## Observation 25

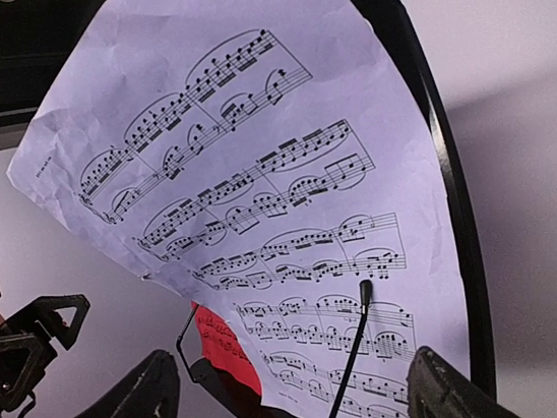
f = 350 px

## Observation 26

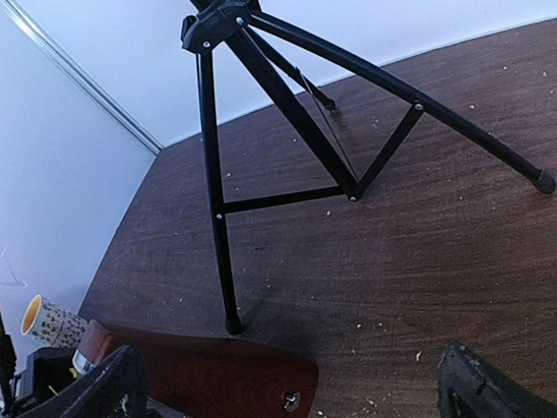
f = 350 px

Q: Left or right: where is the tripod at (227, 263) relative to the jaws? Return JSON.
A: {"value": "left"}
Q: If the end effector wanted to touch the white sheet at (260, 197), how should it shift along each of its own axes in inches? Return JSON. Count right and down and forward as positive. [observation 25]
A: {"right_in": -0.5, "down_in": -0.6, "forward_in": 3.4}
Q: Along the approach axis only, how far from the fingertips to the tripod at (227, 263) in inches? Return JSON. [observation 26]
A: {"value_in": 8.3}
